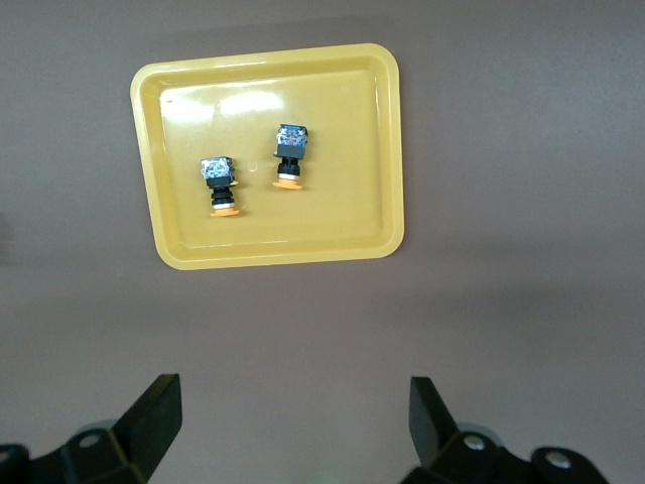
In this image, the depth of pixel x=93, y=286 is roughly 57.4 cm.
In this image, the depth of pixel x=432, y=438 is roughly 11.8 cm.
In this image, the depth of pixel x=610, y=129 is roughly 49.8 cm.
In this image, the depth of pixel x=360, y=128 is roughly 51.2 cm.
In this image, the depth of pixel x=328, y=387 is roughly 59.3 cm.
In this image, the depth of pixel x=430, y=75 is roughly 49.4 cm.
